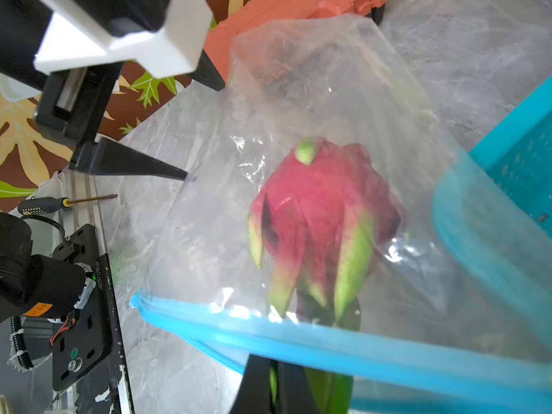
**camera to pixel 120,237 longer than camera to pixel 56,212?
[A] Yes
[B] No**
[B] No

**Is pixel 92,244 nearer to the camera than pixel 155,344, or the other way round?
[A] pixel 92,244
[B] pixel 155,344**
[B] pixel 155,344

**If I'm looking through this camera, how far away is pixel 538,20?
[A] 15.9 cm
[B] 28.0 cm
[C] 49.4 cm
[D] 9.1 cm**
[B] 28.0 cm

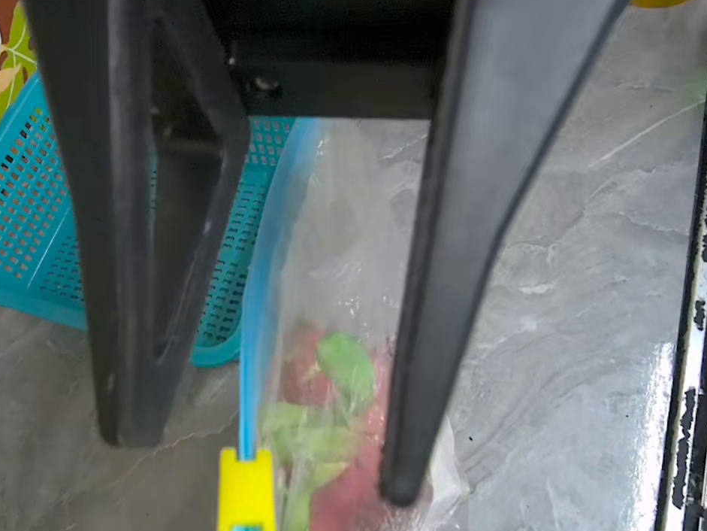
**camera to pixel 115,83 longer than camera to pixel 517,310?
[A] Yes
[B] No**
[B] No

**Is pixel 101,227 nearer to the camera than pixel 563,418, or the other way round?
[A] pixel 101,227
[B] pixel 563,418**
[A] pixel 101,227

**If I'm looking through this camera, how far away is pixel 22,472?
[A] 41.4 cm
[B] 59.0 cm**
[A] 41.4 cm

